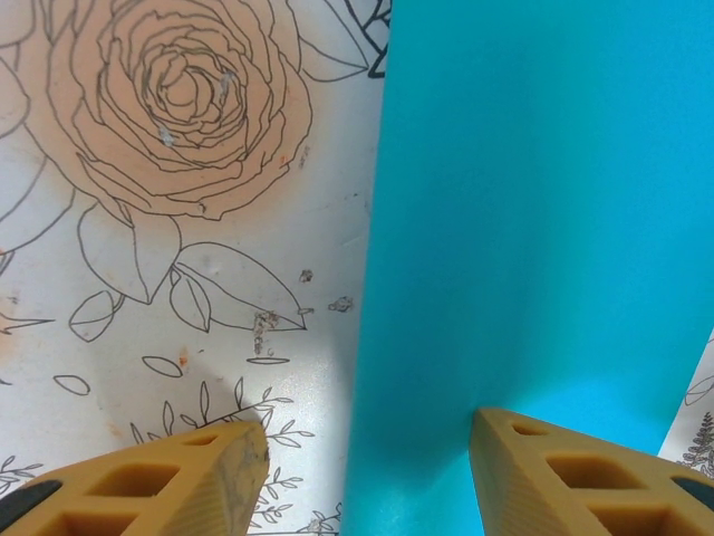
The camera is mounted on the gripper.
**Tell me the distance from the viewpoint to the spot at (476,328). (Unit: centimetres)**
8.8 cm

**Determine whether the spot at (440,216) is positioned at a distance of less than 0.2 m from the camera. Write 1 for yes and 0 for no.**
1

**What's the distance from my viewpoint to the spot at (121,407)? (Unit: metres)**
0.082 m

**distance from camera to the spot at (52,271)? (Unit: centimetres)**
7.0 cm

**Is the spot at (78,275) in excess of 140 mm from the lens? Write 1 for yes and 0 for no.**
0

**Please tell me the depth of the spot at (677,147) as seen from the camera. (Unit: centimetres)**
8.3 cm

